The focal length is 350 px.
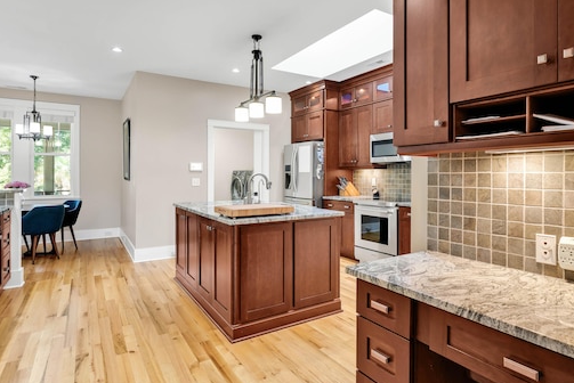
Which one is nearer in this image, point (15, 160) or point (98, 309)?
point (98, 309)

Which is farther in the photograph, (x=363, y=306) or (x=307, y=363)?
(x=307, y=363)

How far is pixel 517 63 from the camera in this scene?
1.09m

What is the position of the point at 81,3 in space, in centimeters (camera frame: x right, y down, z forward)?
(-175, -161, 304)

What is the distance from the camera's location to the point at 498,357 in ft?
3.18

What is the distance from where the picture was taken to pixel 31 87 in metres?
5.97

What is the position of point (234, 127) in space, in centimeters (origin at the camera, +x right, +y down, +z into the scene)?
(-84, -106, 573)

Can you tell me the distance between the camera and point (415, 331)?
120cm

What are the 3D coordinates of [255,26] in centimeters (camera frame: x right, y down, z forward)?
(-31, -162, 338)

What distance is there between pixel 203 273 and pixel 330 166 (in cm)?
278

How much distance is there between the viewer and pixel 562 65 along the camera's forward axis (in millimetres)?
979

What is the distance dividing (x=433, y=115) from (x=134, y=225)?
15.6 feet

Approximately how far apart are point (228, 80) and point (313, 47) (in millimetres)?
1588

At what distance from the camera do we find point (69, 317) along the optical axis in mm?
3192

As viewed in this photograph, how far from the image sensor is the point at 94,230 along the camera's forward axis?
6867 millimetres

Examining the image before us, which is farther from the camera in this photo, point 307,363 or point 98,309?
point 98,309

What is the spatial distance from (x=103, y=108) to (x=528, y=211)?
23.9 ft

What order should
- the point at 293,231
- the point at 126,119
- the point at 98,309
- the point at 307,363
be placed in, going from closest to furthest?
1. the point at 307,363
2. the point at 293,231
3. the point at 98,309
4. the point at 126,119

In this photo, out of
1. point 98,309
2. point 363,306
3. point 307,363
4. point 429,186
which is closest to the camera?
point 363,306

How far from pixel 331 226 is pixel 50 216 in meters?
4.15

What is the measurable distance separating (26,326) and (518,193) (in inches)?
143

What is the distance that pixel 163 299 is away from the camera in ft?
11.8

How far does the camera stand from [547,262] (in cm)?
128
